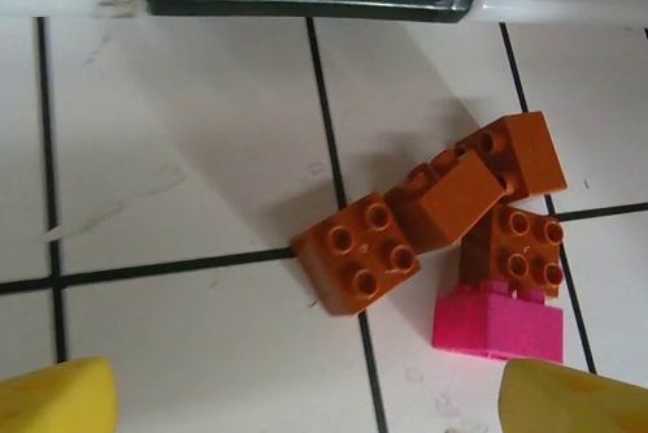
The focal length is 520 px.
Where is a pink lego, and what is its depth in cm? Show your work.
Pixel: (481, 320)
Endpoints: (435, 314), (563, 326)
Size in the image = √((563 − 435)² + (326 − 314)²) = 129 px
Real size ≈ 4.3 cm
Distance = focal length × real size ÷ size in the image = 520 × 4.3 ÷ 129 = 17.3 cm
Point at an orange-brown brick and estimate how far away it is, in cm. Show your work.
Pixel: (355, 255)
Endpoints: (312, 283), (401, 232)
Size in the image = √((401 − 312)² + (283 − 232)²) = 103 px
Real size ≈ 3.5 cm
Distance = focal length × real size ÷ size in the image = 520 × 3.5 ÷ 103 = 17.7 cm
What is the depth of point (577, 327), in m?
0.216
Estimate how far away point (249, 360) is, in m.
0.170
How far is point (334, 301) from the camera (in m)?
0.173
